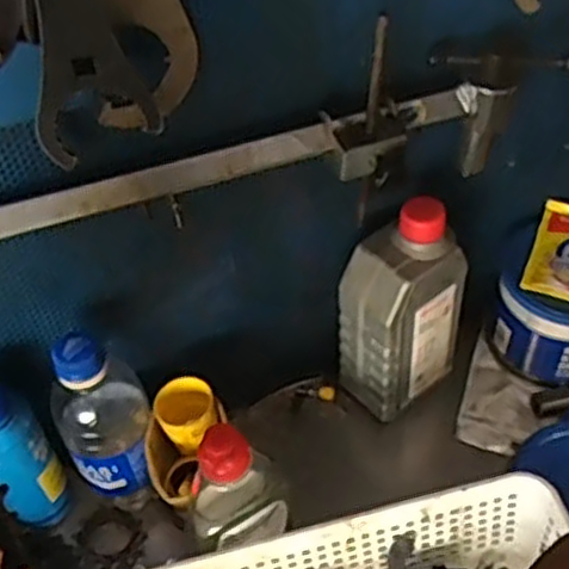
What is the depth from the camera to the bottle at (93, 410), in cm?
57.5
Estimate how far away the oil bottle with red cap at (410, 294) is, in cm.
61.5
